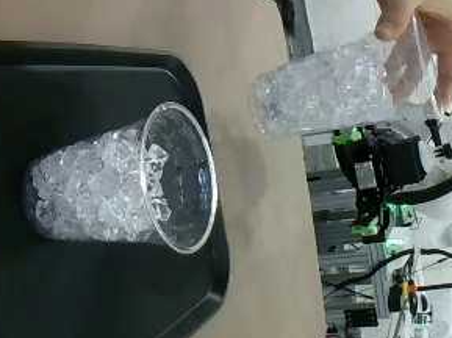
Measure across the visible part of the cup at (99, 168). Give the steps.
True size ≈ 12.2 cm
Opposite edges: (34, 162), (214, 181)
Size in pixels = √((214 − 34)² + (181 − 162)²) = 181 px
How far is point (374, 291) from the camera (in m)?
2.515
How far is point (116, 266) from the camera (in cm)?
45.1
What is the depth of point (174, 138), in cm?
36.5
